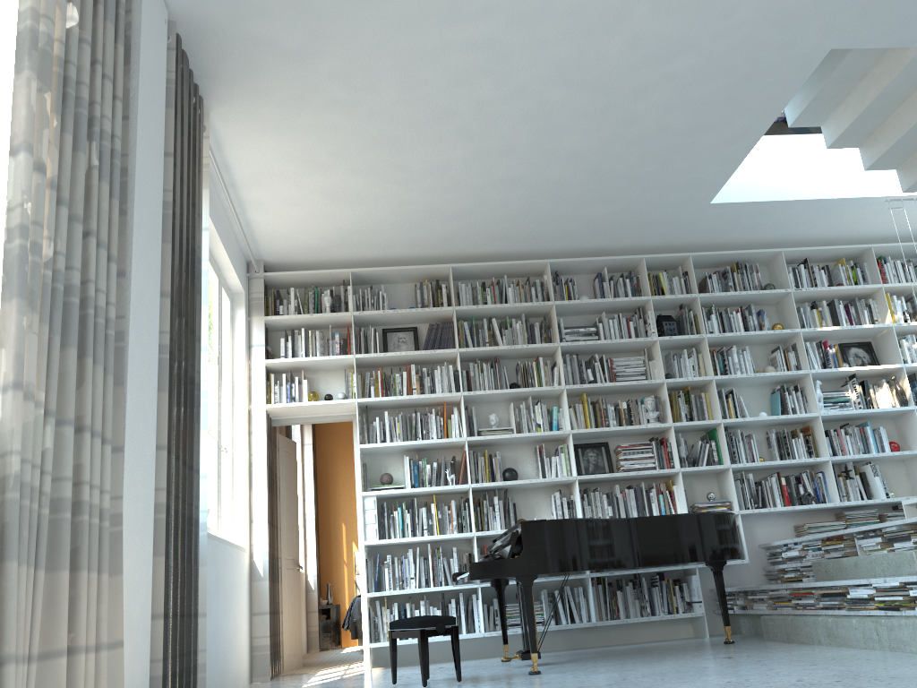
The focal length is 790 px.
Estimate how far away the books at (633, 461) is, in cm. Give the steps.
Edges: (617, 462), (655, 461)
Actual span: about 31.2 cm
Span in the image = sqrt((655 - 617)^2 + (462 - 461)^2) = 38 px
Distance from the camera = focal length * actual span / span in the image = 790 * 31.2 / 38 = 648.6 cm
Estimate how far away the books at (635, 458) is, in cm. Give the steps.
Edges: (617, 459), (654, 458)
Actual span: about 30.6 cm
Span in the image = sqrt((654 - 617)^2 + (459 - 458)^2) = 37 px
Distance from the camera = focal length * actual span / span in the image = 790 * 30.6 / 37 = 653.4 cm
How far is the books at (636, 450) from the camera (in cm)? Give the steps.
Edges: (614, 451), (653, 447)
Actual span: about 32.1 cm
Span in the image = sqrt((653 - 614)^2 + (451 - 447)^2) = 39 px
Distance from the camera = focal length * actual span / span in the image = 790 * 32.1 / 39 = 650.2 cm
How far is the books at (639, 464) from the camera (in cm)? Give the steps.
Edges: (616, 465), (656, 464)
Actual span: about 33.0 cm
Span in the image = sqrt((656 - 616)^2 + (465 - 464)^2) = 40 px
Distance from the camera = focal length * actual span / span in the image = 790 * 33.0 / 40 = 651.8 cm
